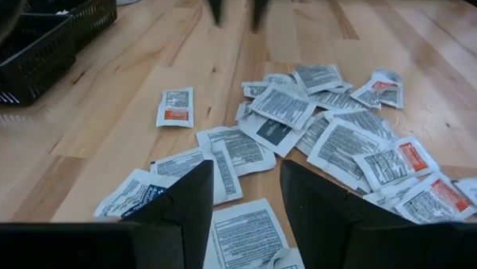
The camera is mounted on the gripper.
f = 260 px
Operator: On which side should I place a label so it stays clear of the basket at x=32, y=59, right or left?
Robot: Right
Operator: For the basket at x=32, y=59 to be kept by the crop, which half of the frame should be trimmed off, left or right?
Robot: Right
